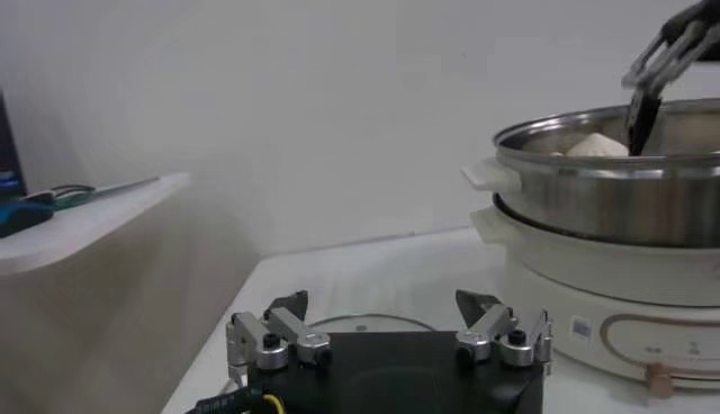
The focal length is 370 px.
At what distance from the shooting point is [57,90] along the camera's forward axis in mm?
671

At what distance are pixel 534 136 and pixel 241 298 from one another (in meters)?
0.52

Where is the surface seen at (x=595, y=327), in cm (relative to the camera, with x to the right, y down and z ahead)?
(21.5, 10.9, 34.0)

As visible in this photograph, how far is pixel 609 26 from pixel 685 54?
442 mm

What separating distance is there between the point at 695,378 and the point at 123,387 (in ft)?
3.53

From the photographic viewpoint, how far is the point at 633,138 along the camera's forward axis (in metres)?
0.32

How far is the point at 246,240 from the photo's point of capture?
30.09 inches

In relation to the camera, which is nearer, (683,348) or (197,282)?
(683,348)

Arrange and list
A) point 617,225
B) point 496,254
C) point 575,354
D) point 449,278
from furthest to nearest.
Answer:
point 496,254 → point 449,278 → point 575,354 → point 617,225

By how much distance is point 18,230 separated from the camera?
0.42 meters

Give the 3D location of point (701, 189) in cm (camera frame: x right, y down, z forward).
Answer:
(24.1, -1.5, 26.1)

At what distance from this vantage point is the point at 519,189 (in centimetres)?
36.9

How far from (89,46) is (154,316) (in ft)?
1.83

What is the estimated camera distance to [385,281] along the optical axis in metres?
0.60

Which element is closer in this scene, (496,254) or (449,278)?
(449,278)

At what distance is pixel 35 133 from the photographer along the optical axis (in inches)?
27.39

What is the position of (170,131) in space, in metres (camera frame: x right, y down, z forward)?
(-0.365, -0.150, 0.694)

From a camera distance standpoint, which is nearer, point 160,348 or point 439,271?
point 439,271

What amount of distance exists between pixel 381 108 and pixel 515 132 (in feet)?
0.90

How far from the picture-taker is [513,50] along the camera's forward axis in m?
0.65

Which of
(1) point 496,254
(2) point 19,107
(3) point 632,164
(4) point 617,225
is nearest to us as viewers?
(3) point 632,164

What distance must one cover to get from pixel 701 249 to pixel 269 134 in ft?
2.05

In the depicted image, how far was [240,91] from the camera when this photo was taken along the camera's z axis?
0.67 m
